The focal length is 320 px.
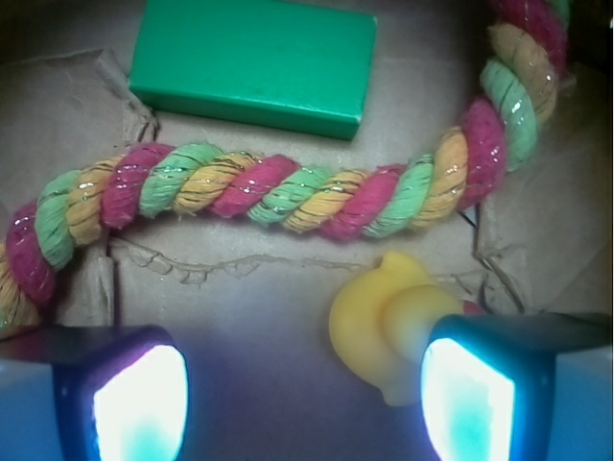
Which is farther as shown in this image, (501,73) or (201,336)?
(201,336)

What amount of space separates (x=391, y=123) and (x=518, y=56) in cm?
3.5

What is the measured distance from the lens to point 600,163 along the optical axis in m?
0.09

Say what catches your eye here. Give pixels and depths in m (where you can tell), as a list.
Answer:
- yellow duck (384, 331)
- green block (254, 62): 0.080 m
- rope (287, 192)

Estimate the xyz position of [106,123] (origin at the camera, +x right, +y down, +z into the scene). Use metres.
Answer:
(-0.056, -0.033, 0.092)

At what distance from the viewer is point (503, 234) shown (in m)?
0.09

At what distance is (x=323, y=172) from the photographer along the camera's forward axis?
3.07 inches

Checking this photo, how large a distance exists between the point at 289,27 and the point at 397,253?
0.217 feet

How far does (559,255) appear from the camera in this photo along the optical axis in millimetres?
86

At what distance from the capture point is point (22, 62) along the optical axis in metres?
0.09

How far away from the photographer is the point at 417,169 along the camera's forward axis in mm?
73

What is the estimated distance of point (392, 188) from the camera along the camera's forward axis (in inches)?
2.95

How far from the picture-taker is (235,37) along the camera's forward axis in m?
0.08

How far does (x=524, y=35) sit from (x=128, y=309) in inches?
4.75

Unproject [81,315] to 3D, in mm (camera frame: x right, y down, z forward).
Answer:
(-60, 23, 86)

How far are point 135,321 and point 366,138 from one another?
0.09 m

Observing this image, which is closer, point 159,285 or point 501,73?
point 501,73
